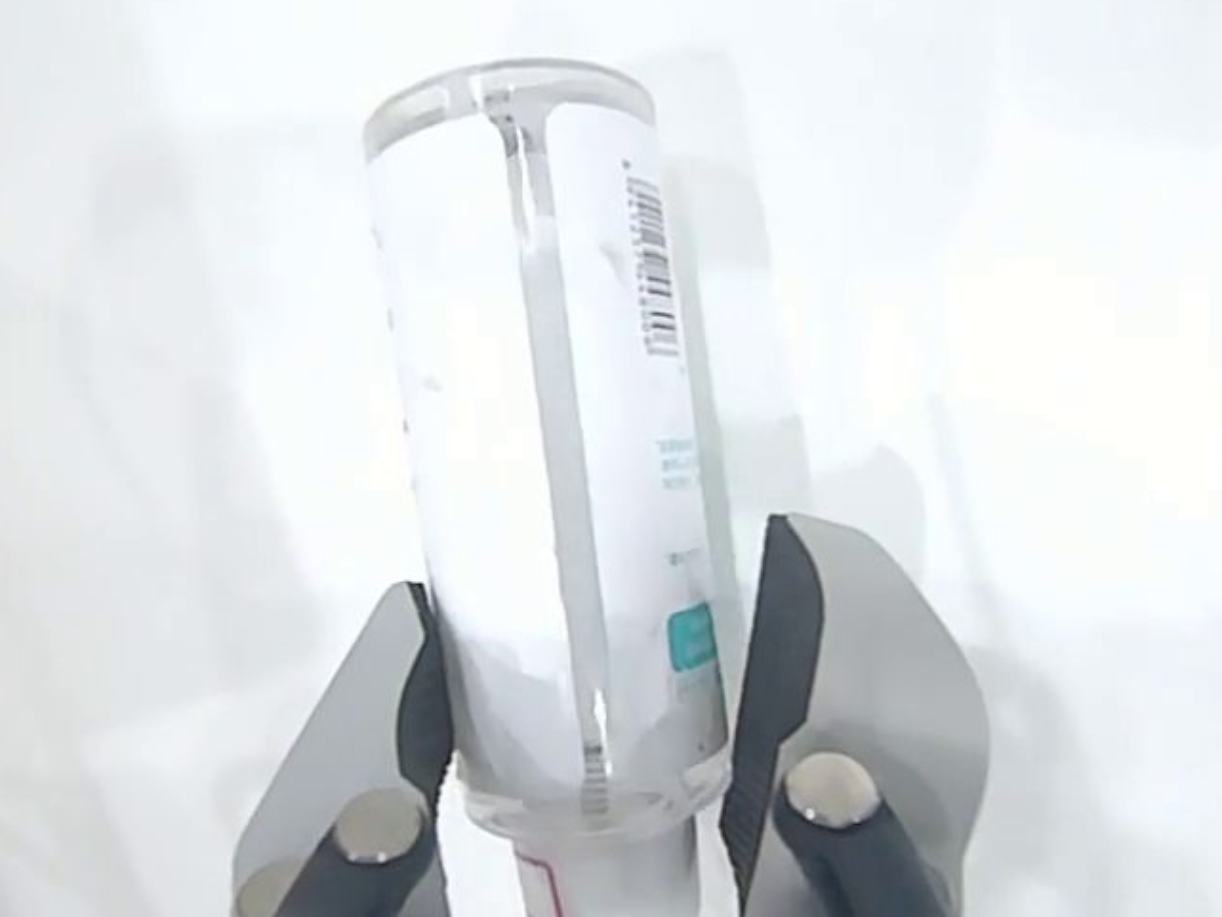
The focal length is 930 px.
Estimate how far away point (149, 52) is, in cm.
16.0
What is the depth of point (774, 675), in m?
0.104
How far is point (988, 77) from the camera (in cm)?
12.2
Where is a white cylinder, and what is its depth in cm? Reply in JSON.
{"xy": [519, 218], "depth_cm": 9.5}
